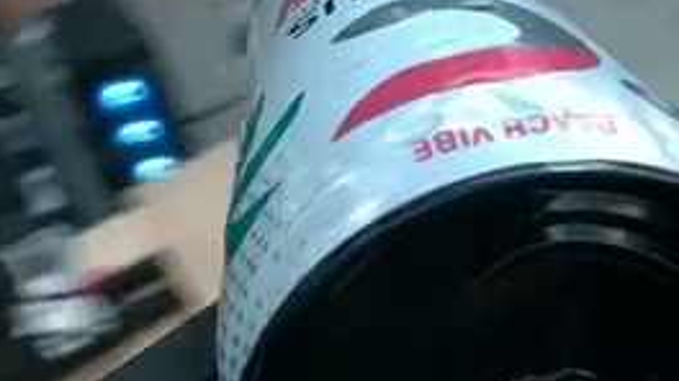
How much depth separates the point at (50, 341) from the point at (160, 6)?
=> approximately 276.5 cm
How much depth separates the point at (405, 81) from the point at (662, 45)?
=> approximately 232.1 cm
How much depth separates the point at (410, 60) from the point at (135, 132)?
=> approximately 212.6 cm
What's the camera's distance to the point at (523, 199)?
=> approximately 6.5 cm
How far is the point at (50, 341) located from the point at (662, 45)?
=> approximately 212.4 cm
